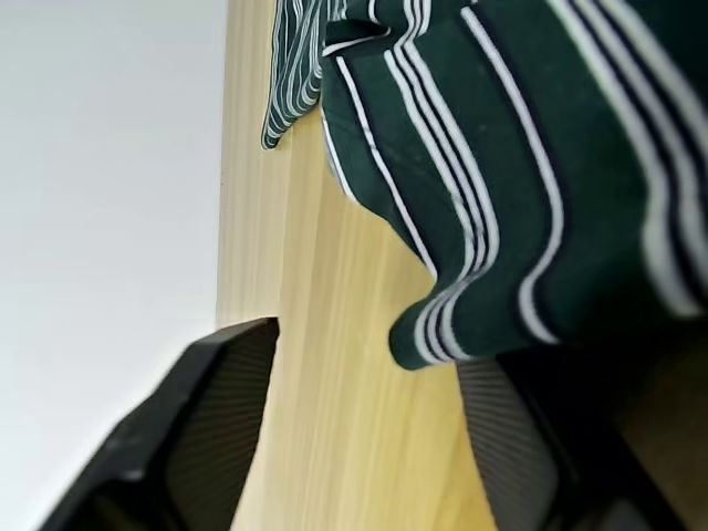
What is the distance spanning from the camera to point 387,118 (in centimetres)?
11.2

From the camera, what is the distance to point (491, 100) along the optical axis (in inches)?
3.22

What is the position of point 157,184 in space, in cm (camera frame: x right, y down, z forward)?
(-33.8, -16.6, 55.5)

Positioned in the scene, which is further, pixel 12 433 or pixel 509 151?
pixel 12 433

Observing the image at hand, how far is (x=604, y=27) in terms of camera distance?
6.2cm

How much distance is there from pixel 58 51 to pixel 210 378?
25.52 inches

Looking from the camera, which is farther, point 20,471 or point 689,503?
point 20,471

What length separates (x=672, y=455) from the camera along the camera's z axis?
0.070 meters

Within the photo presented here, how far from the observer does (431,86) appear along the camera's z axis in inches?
3.79

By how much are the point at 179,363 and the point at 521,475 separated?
67 millimetres

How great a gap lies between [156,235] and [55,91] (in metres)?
0.231

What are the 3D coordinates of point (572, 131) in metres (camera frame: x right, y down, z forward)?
(0.043, -0.031, 0.068)

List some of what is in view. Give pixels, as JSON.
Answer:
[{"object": "sleeve hem", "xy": [465, 288]}]

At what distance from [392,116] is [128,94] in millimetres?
583

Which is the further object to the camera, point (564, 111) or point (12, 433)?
point (12, 433)

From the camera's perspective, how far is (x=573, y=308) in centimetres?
6.1

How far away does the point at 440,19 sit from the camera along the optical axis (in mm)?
94

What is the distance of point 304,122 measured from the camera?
220mm
